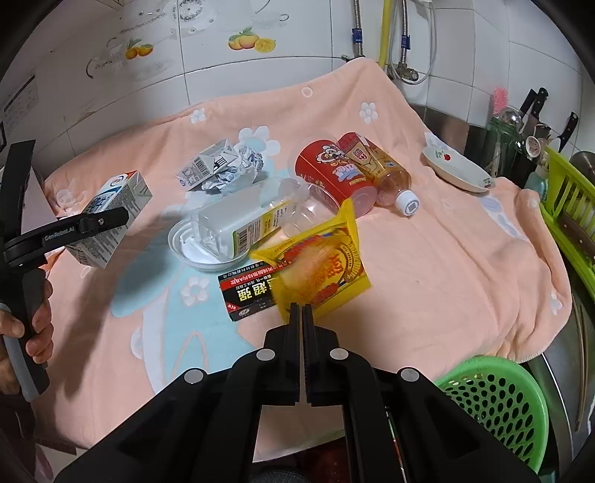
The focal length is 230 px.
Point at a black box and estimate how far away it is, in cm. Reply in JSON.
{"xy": [249, 293], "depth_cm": 19.5}
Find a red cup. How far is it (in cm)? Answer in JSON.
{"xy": [334, 171], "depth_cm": 26.4}
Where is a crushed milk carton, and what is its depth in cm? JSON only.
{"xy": [204, 169], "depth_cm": 30.8}
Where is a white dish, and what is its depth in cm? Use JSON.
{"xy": [457, 169], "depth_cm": 41.3}
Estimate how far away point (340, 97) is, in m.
0.393
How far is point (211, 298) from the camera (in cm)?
21.6
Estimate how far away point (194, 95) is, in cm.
36.2
